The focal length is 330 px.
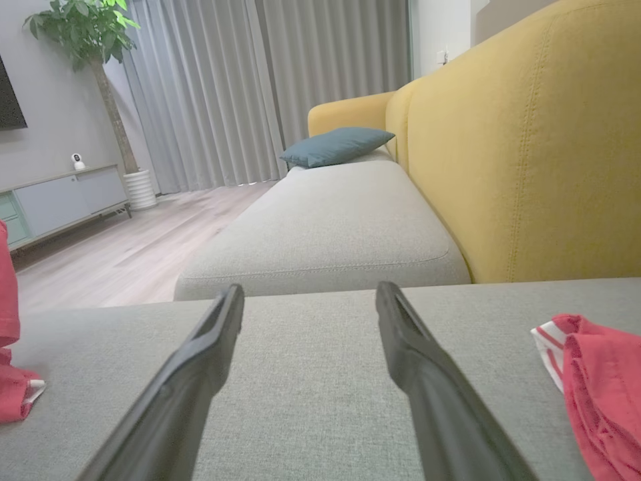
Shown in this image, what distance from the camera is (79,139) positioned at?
113.61 inches

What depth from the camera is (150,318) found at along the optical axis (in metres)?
0.404

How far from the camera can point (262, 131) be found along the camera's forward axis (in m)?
3.674

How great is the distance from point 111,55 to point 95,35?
7.41 inches

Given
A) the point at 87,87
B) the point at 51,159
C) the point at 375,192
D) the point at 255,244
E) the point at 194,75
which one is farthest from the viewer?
the point at 194,75

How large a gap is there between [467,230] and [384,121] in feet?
7.202

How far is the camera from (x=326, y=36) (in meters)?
3.347

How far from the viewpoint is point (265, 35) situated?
3.389 m

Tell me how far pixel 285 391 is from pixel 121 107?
4095 millimetres

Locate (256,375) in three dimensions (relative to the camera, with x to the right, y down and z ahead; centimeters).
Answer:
(-5.3, 11.2, 26.2)

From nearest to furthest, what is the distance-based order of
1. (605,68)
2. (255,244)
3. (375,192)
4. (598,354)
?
1. (598,354)
2. (605,68)
3. (255,244)
4. (375,192)

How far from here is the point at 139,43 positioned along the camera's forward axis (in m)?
3.476

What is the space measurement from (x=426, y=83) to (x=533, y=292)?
0.946m

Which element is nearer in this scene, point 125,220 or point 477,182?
point 477,182

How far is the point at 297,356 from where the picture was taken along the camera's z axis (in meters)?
0.280

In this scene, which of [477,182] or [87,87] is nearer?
[477,182]

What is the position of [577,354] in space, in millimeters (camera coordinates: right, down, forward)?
(157, 69, 199)

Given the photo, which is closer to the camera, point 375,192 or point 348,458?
point 348,458

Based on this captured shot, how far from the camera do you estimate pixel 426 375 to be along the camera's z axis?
7.4cm

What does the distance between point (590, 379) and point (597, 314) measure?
158mm

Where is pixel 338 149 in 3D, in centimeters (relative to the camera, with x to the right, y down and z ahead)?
(8.6, -43.5, 163.7)

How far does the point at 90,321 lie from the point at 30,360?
9.2 centimetres

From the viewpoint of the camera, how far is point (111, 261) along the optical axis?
1854 millimetres
